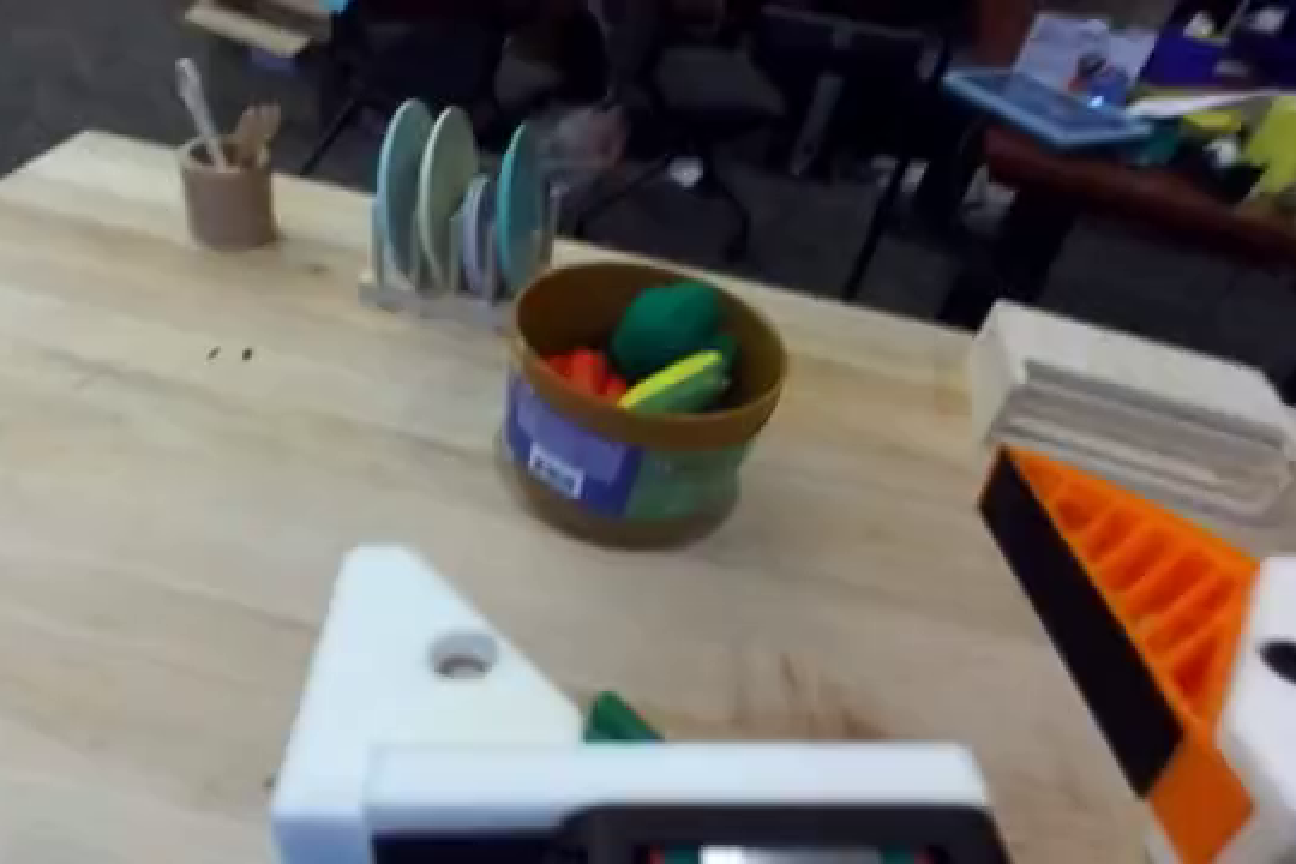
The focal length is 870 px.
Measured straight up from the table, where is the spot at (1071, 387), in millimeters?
44
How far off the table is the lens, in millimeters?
330
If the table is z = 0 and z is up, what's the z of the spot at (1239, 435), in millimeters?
44
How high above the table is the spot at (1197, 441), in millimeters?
35
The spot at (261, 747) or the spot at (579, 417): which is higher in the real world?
spot at (579, 417)
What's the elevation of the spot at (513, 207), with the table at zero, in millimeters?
87
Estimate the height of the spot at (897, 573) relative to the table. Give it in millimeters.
0
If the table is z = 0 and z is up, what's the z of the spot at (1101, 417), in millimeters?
34
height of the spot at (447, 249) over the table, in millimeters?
48
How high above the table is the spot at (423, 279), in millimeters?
26
